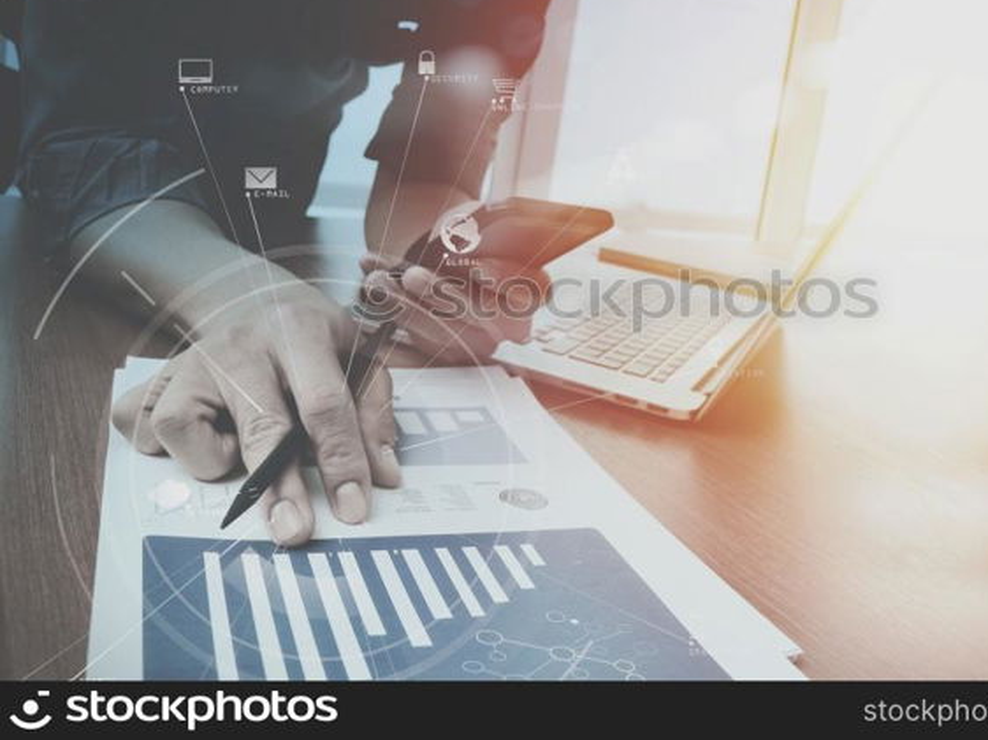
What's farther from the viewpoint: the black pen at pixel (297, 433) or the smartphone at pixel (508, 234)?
The smartphone
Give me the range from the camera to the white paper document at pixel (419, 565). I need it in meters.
0.526 m
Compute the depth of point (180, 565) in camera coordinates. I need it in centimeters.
50.4 cm
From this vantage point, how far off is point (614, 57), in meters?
0.783 m
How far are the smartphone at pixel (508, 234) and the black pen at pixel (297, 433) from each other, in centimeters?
21.2 cm
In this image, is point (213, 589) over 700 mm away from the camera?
No
